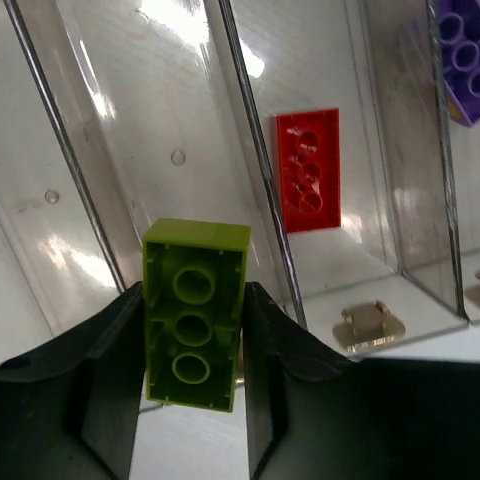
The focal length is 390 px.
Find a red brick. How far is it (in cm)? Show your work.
Pixel: (309, 170)
Edge pixels: (306, 112), (311, 230)
Size in the image = √((311 − 306)² + (230 − 112)²) = 118 px
Physical size ≈ 6.2 cm
Depth = focal length × physical size ÷ size in the image = 390 × 6.2 ÷ 118 = 20.5 cm
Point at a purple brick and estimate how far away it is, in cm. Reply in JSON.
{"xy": [471, 56], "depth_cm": 19.1}
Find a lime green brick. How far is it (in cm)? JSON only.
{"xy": [194, 325], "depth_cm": 13.4}
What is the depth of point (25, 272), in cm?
24.4
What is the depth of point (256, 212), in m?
0.236
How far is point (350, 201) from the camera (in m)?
0.235
